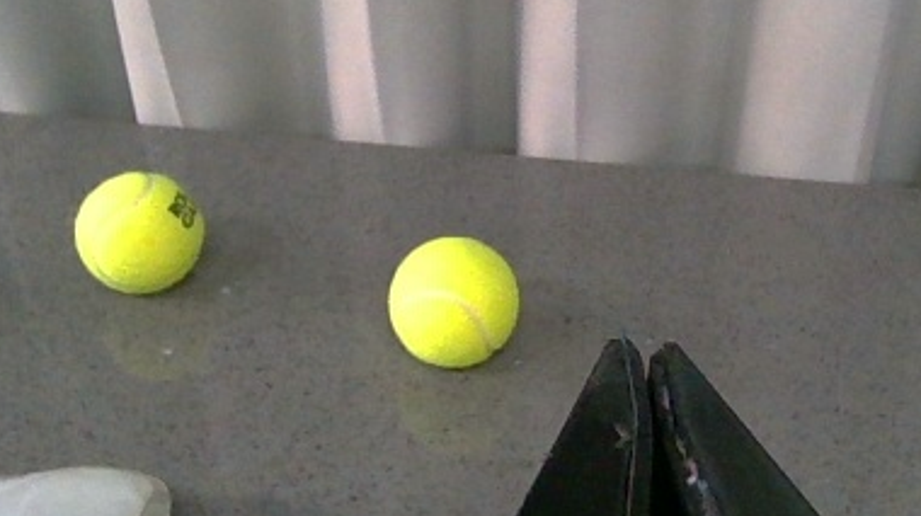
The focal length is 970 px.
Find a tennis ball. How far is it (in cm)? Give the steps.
Position in the image: (454, 299)
Endpoints: (453, 238), (453, 367)
Apparent size = 367 - 238 = 129 px
Real size ≈ 6.6 cm
Depth = focal length · real size / apparent size = 970 · 6.6 / 129 = 49.6 cm
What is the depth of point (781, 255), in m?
0.615
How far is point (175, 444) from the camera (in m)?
0.464
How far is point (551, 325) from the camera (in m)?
0.548
